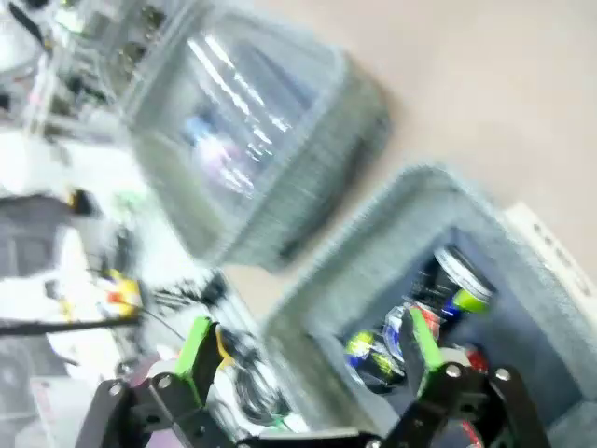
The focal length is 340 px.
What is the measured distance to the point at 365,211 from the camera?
0.23m

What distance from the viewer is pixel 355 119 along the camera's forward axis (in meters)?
0.26

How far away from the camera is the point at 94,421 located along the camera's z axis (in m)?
0.07

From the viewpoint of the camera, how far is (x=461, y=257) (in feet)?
0.83

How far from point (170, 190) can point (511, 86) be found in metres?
0.37

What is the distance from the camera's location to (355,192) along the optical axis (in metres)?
0.33

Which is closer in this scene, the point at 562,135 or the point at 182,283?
the point at 562,135

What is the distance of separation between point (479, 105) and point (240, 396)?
1.966 ft

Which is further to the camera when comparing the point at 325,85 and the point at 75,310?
the point at 75,310

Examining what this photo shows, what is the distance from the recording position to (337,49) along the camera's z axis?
23.6 centimetres

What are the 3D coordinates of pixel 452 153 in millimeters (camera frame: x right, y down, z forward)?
(135, -68, 272)

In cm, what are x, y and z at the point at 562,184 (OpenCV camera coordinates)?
(21.3, -3.7, 21.5)

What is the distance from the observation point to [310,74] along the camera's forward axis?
34.3 cm

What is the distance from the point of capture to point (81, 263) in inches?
34.80

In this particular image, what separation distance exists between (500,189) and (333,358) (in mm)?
228

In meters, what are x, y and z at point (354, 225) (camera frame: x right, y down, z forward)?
(0.039, -0.004, 0.237)

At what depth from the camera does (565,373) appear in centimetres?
19.7

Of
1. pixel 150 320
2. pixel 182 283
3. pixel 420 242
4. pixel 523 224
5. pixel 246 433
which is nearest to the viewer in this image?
pixel 523 224

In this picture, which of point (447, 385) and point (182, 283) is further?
point (182, 283)

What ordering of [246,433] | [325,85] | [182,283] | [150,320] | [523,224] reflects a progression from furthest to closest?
[150,320] > [182,283] > [246,433] > [325,85] > [523,224]

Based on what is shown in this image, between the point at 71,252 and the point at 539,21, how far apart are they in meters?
1.22

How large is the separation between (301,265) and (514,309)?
222 mm

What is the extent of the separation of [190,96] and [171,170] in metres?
0.12
